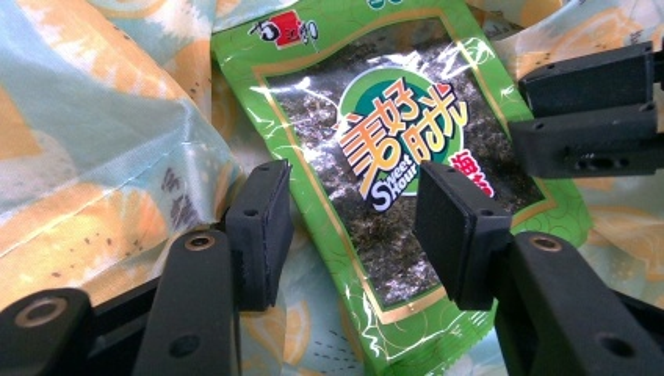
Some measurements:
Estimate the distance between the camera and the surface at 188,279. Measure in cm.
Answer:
Roughly 6.2 cm.
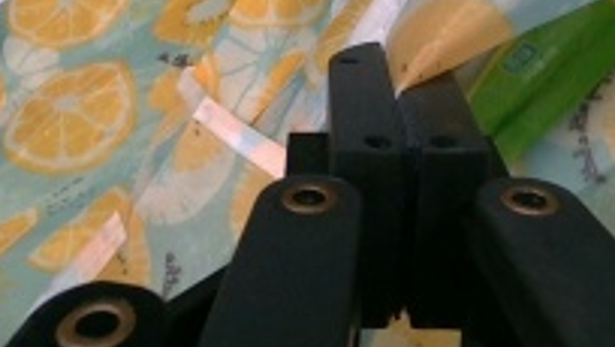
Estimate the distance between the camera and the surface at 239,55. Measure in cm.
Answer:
Roughly 24.3 cm.
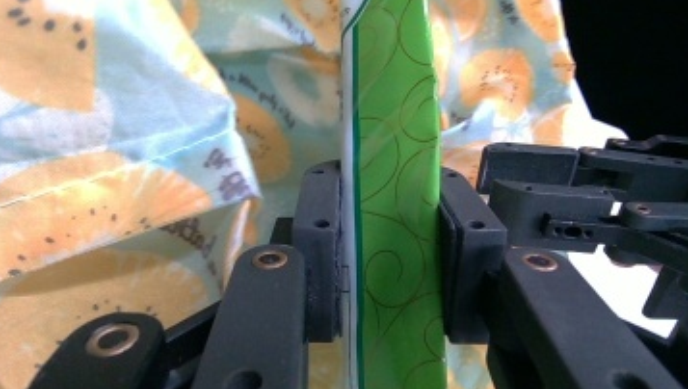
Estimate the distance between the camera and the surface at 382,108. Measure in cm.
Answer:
Roughly 9.2 cm.
